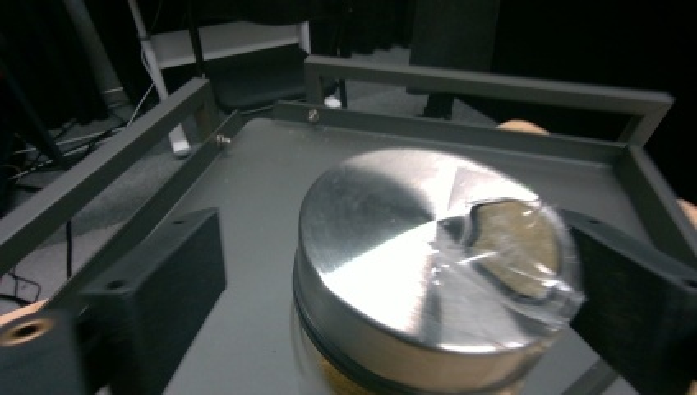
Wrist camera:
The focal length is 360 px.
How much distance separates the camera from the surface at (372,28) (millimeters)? It's 2435 millimeters away.
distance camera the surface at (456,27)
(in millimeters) Depth: 1077 millimeters.
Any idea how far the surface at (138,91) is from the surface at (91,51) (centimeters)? About 28.1 centimeters.
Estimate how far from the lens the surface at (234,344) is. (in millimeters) I'd estimate 251 millimeters.
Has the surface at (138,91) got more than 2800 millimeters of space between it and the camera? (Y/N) N
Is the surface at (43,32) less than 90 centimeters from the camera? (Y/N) N
